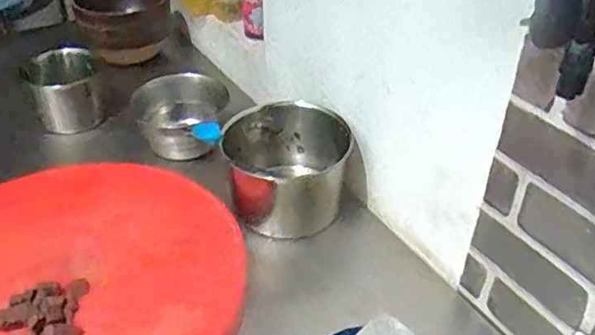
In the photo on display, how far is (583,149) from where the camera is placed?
507 millimetres

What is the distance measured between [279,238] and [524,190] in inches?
13.10

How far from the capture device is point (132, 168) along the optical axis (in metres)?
0.820

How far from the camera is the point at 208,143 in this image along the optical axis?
0.869 meters

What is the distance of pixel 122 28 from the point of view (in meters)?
1.058

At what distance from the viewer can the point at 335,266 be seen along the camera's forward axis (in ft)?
2.555

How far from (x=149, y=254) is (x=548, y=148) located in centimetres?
45.9

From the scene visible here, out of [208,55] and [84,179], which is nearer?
[84,179]

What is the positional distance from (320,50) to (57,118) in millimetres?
470

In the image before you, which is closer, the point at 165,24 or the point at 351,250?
the point at 351,250

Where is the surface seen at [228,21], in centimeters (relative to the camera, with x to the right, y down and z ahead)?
(-12.2, -25.8, 104.6)

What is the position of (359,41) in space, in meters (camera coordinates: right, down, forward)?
(0.079, -0.159, 0.743)

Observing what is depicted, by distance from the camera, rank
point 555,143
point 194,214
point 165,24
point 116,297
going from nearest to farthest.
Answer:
point 555,143 → point 116,297 → point 194,214 → point 165,24

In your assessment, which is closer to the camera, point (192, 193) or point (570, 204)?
point (570, 204)

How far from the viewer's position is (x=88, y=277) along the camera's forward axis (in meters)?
0.678

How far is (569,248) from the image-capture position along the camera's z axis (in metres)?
0.554

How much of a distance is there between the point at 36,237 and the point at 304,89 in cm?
40.7

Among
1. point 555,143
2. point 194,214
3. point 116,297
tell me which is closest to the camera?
point 555,143

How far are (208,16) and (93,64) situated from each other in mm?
223

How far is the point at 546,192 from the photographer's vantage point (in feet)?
1.827

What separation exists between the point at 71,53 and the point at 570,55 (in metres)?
0.829

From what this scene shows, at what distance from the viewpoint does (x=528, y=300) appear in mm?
622

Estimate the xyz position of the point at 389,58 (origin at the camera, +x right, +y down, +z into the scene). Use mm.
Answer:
(110, -130, 706)
